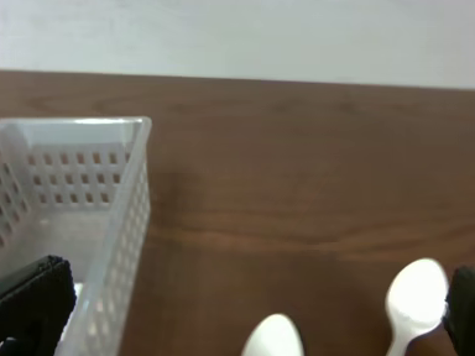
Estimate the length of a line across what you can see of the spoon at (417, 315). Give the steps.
Actual size: about 3.5 cm
Edge pixels: (387, 313), (440, 317)
Size in pixels = sqrt((440 - 387)^2 + (317 - 313)^2) = 53 px
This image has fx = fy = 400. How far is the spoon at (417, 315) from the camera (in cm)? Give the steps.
Depth = focal length * actual size / size in pixels = 400 * 3.5 / 53 = 26.4 cm
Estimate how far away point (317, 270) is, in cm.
31.3
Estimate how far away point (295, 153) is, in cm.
45.0
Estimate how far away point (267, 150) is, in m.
0.46
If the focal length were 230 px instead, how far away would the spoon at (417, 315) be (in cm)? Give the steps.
Depth = focal length * actual size / size in pixels = 230 * 3.5 / 53 = 15.2 cm
